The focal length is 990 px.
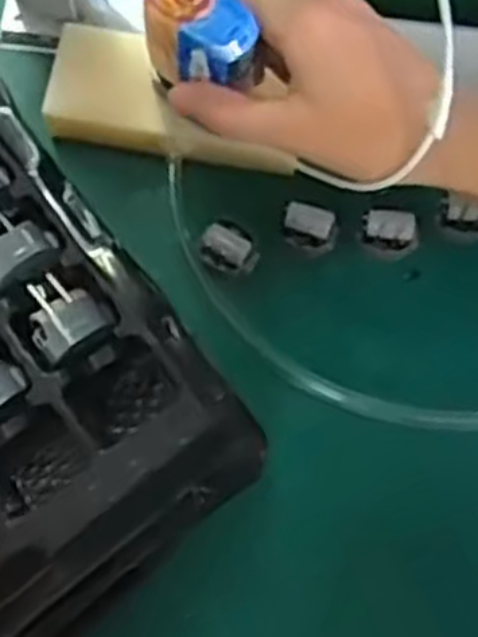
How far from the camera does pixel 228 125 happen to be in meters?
0.400

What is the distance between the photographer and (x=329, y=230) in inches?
17.74

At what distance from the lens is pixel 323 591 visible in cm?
44.3

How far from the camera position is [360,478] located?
0.448m

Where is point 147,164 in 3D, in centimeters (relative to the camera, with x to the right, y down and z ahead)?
(-4.4, -7.4, 47.2)

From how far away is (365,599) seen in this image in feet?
1.446

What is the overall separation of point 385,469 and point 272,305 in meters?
0.090

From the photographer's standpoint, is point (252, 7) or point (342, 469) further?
point (342, 469)

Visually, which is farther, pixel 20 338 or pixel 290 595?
pixel 290 595

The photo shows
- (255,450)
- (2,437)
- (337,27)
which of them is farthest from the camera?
(255,450)

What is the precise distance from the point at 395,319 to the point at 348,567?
113 mm

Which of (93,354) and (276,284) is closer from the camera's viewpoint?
(93,354)

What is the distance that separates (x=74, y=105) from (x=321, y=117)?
0.131 metres

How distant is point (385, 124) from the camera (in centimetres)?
38.8

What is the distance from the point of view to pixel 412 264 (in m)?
0.462

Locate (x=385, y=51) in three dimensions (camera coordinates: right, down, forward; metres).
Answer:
(0.059, -0.106, 0.387)

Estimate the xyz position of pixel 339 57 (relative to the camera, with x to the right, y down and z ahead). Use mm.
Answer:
(39, -102, 380)

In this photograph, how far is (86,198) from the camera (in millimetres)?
470

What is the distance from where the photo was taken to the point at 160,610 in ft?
1.434

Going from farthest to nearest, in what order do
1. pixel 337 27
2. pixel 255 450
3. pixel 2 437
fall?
pixel 255 450 → pixel 337 27 → pixel 2 437

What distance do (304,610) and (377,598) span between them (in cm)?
3.2

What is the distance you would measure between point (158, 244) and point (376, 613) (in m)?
0.192

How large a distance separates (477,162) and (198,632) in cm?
23.2
